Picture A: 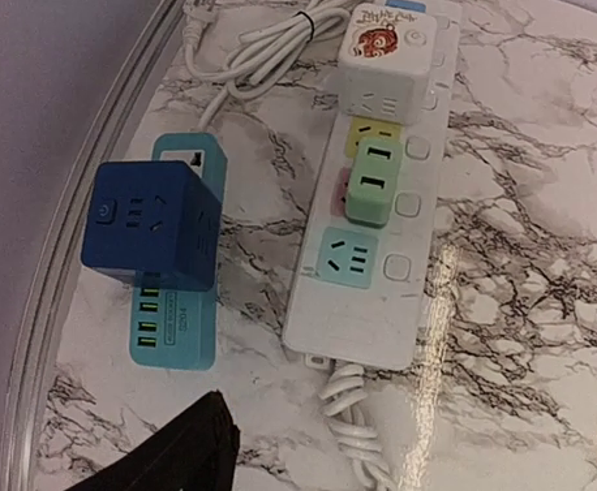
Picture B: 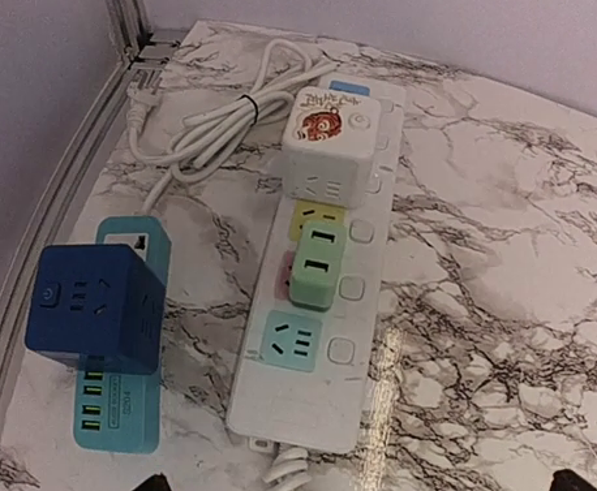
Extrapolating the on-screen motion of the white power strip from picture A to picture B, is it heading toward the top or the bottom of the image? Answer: the bottom
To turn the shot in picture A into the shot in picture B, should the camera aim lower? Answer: no
